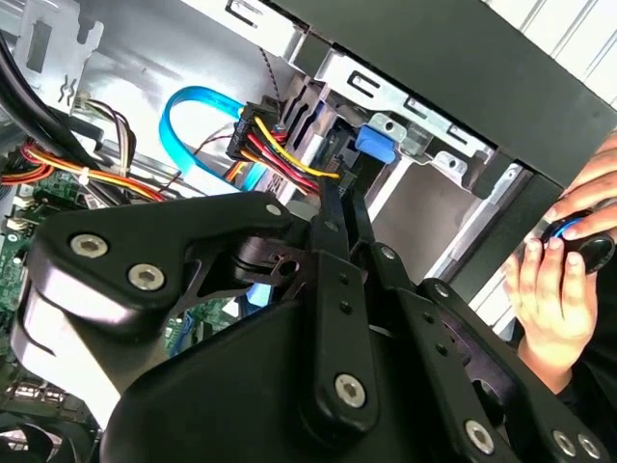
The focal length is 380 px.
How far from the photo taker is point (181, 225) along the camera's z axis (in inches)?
3.44

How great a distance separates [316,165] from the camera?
0.171 meters

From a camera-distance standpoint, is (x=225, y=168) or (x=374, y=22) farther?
(x=225, y=168)

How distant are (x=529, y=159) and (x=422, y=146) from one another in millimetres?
43

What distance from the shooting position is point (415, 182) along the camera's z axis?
0.858 ft

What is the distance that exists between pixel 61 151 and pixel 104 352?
6.77 inches

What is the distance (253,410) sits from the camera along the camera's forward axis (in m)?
0.062

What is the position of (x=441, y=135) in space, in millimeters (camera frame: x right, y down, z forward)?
(53, -37, 151)

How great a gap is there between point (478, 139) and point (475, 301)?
0.329 meters

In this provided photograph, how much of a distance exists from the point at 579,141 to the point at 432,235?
8.9cm

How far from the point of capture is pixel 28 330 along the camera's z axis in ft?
0.245

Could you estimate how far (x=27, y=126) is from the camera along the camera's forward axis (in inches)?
6.99

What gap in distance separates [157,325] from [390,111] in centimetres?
12.3

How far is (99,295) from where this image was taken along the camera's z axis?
64 millimetres

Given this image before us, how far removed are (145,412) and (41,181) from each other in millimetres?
293

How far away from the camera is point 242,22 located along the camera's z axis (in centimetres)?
12.2

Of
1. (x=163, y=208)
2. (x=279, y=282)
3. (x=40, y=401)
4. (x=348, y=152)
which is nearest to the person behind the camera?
(x=163, y=208)

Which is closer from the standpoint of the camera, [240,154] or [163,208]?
[163,208]

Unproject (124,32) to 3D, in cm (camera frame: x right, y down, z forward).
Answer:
(-12.5, -13.5, 25.9)

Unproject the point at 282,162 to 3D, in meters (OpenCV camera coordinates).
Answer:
(-0.011, -0.030, 0.170)

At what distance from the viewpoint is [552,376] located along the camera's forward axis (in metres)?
0.461

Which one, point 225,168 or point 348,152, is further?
point 225,168

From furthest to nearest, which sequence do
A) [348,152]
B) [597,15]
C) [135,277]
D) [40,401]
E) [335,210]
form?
[40,401] > [597,15] > [348,152] > [335,210] > [135,277]
